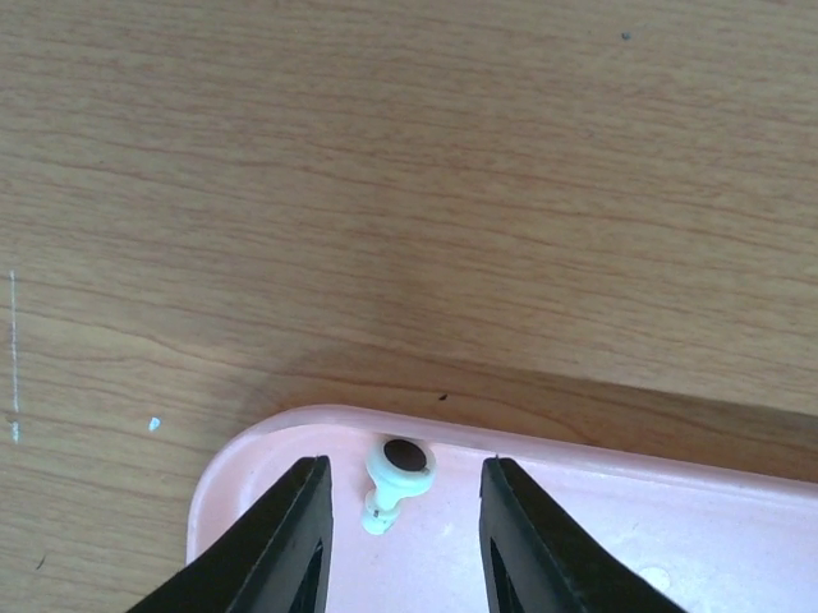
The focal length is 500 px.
lateral correction for the pink tray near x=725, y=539	right
end effector to the small white pawn axial	1.0 centimetres
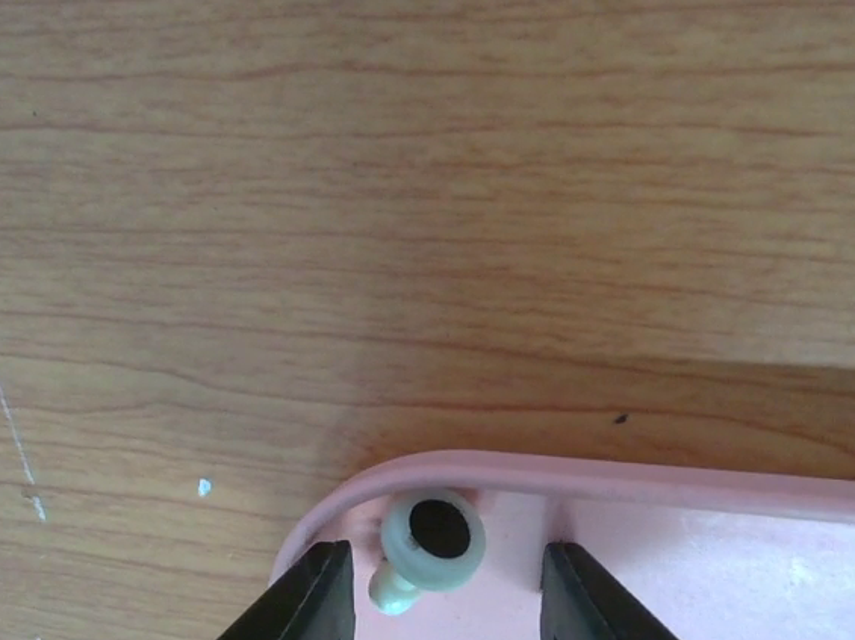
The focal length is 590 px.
lateral correction for the pink tray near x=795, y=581	right
